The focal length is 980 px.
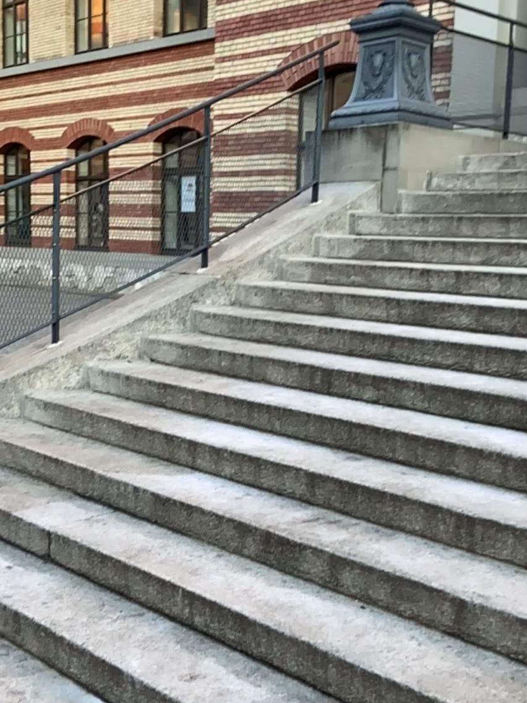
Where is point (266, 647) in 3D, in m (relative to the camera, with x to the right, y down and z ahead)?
(0.01, 0.90, 2.97)

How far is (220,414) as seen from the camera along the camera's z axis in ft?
14.6

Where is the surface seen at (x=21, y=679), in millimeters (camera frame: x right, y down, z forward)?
(-777, 1051, 3133)

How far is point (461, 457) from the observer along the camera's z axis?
365 centimetres

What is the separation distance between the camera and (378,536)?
331 centimetres

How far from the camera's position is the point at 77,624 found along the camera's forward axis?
3.31 meters

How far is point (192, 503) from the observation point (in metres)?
3.78

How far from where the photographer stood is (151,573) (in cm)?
338

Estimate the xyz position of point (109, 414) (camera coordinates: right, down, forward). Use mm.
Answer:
(-762, 314, 4830)

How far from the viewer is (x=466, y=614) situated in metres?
2.85

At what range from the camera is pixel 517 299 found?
464 cm

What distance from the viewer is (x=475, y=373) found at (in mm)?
4167
